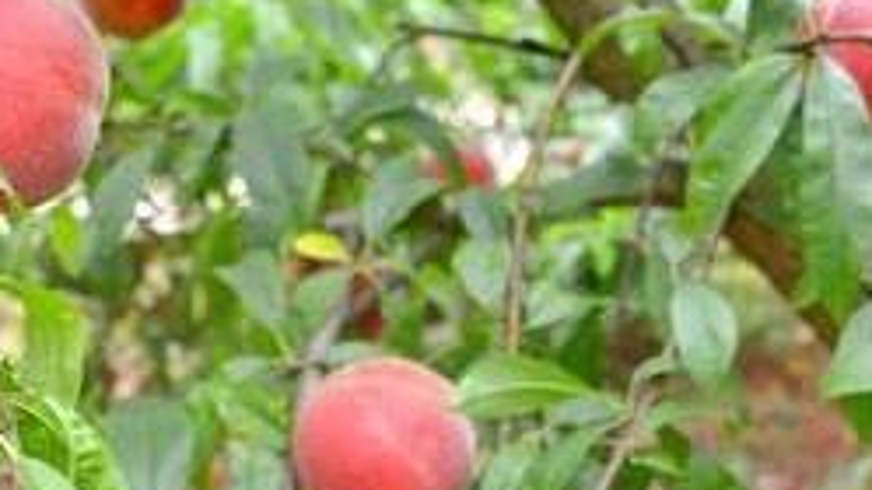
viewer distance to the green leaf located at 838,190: 1130 mm.
